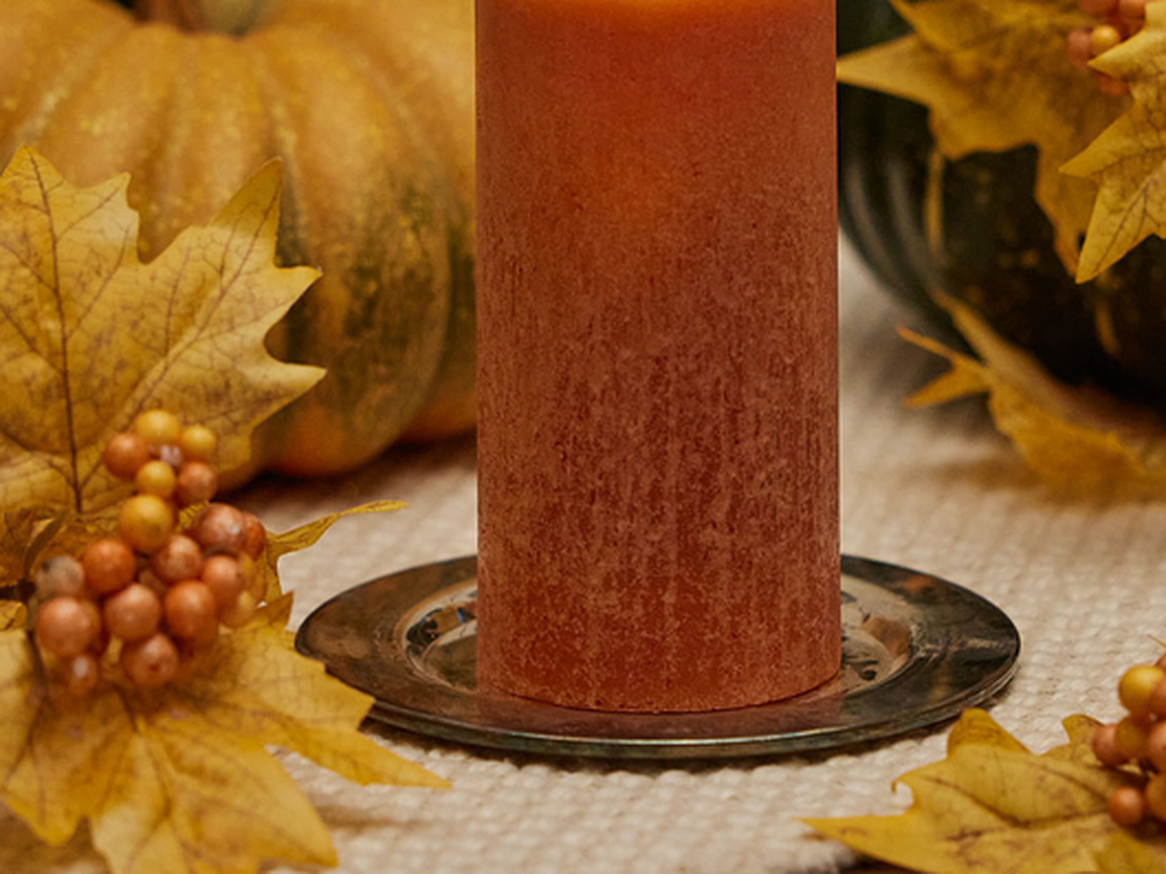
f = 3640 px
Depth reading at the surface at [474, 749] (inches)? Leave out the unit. 30.4
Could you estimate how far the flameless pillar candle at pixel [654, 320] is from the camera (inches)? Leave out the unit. 29.7
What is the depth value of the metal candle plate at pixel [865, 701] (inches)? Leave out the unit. 30.4
